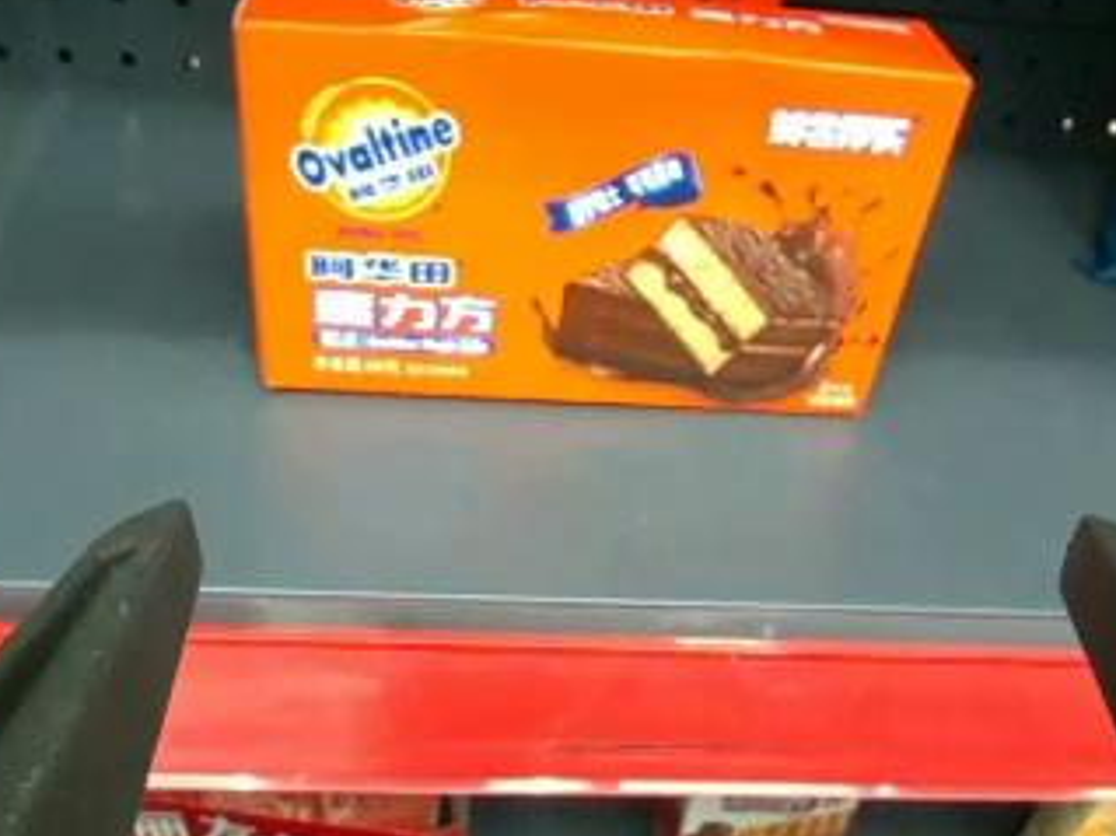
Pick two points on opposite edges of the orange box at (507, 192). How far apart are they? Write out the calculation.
True size ≈ 17.3 cm
Edges: (248, 177), (925, 217)
Size in the image = √((925 - 248)² + (217 - 177)²) = 678 px
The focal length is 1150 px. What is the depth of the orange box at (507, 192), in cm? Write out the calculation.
Distance from the camera = focal length · true size / size in the image = 1150 · 17.3 / 678 = 29.3 cm
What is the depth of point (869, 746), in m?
0.288
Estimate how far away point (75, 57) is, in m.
0.475
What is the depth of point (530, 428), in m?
0.324
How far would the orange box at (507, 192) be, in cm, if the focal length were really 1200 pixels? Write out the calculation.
Distance from the camera = focal length · true size / size in the image = 1200 · 17.3 / 678 = 30.6 cm
